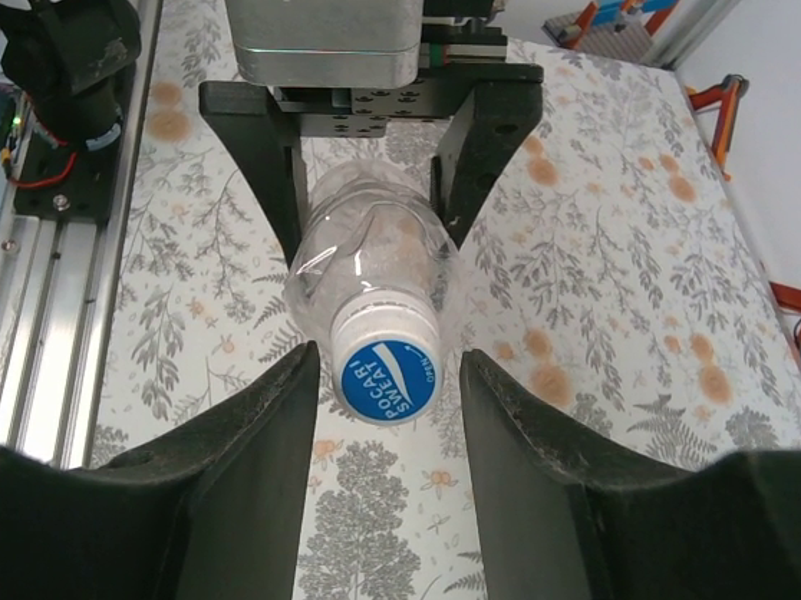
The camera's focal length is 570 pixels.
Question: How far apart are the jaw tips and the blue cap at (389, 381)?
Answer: Around 0.7 cm, I'd say.

